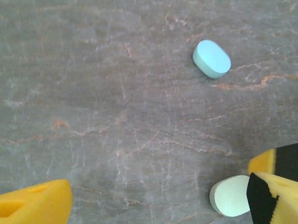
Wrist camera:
<question>Determine whether the teal case seen at 212,58 is positioned at a distance of less than 8 in from the camera. Return a boolean.</question>
<answer>False</answer>
<question>what depth is pixel 175,198 at
In inches, please.</question>
<answer>Looking through the camera, pixel 175,198 is about 10.4 in away.</answer>
<question>What depth does the camera see pixel 260,44 at in inches?</question>
<answer>Pixel 260,44 appears at a camera distance of 14.5 in.</answer>
<question>Is pixel 218,60 less than 20 in from the camera? Return a boolean.</question>
<answer>True</answer>
